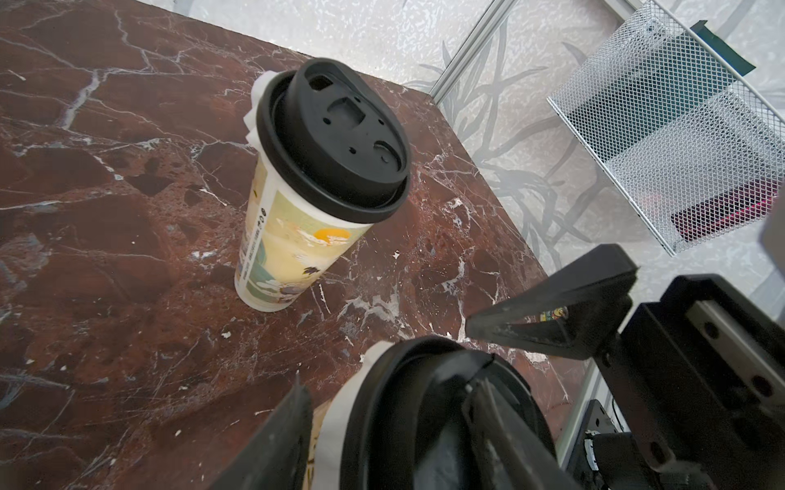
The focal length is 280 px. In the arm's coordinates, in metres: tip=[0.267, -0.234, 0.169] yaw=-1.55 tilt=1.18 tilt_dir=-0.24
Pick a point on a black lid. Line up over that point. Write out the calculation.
Black lid: at (333, 140)
Where the gripper would land: (391, 399)
Offset right in the image ~ -0.039 m
Offset up in the image ~ 0.095 m
Image right, in the arm's axes = (cos(yaw), sin(yaw)) = (cos(-1.55), sin(-1.55)) = (0.021, -1.000)
Image up, in the arm's axes = (-sin(yaw), cos(yaw)) = (1.000, 0.021)
Move = offset right * image right + offset up * image up = -0.039 * (0.021, -1.000) + 0.095 * (1.000, 0.021) = (0.094, 0.041) m
Target = tip + move = (0.267, -0.234) + (0.094, 0.041) = (0.361, -0.193) m
Distance to move = sqrt(0.094**2 + 0.041**2) = 0.103 m
Lined up already (within 0.02 m)? 0.103 >= 0.02, so no
